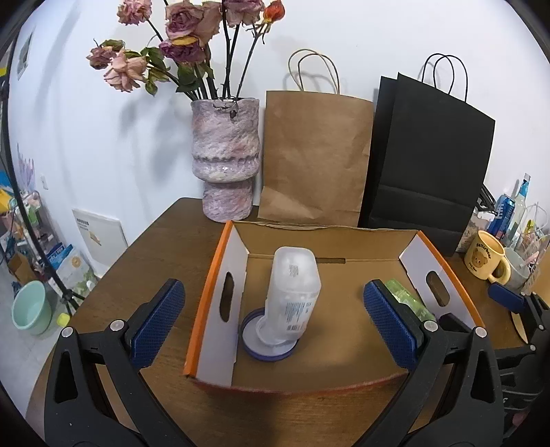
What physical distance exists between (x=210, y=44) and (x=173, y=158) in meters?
0.292

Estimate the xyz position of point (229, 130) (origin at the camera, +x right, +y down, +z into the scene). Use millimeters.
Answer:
(-70, -138, 310)

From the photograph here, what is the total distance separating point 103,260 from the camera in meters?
0.803

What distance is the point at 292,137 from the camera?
0.365m

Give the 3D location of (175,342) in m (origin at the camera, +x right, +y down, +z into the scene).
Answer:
(-0.113, 0.144, 0.196)

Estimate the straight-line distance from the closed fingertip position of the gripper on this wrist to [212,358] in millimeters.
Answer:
104

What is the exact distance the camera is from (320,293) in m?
0.278

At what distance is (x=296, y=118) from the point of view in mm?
349

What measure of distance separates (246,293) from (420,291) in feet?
0.891

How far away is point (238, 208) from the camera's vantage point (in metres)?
0.404

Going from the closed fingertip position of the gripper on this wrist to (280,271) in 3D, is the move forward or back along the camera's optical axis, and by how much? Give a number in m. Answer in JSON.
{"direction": "forward", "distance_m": 0.053}

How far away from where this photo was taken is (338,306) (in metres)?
0.259

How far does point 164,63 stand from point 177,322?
42.1 cm

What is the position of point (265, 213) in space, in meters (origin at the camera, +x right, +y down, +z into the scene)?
(-0.017, -0.010, 0.431)

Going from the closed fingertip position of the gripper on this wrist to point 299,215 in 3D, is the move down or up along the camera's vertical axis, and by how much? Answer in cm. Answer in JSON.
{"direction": "up", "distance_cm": 3.9}

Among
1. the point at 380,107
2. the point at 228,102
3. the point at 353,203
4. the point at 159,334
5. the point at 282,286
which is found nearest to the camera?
the point at 159,334

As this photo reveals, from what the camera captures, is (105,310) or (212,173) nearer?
(105,310)

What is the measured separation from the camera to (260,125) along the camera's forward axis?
391 millimetres

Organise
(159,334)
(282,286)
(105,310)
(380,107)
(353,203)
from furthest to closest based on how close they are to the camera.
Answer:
(353,203)
(380,107)
(105,310)
(282,286)
(159,334)

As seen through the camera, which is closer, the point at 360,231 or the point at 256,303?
the point at 256,303

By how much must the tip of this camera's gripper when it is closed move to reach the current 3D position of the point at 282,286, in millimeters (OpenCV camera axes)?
(7, 22, 39)

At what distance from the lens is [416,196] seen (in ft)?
1.038

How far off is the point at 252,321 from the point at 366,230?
0.212 meters

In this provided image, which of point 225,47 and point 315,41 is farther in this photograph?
point 225,47

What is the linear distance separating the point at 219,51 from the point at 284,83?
0.160 meters

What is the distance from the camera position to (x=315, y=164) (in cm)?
36.8

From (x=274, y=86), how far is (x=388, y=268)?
0.403m
